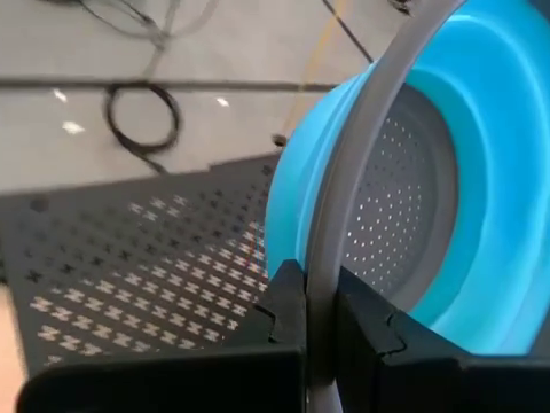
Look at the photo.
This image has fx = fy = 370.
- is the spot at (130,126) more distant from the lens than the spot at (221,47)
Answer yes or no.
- no
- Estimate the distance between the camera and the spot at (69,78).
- The spot at (69,78) sits about 5 feet away.
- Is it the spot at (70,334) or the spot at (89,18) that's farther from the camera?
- The spot at (89,18) is further.
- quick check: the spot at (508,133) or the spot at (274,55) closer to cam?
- That's the spot at (508,133).
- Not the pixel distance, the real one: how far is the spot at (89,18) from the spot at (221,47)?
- approx 2 feet
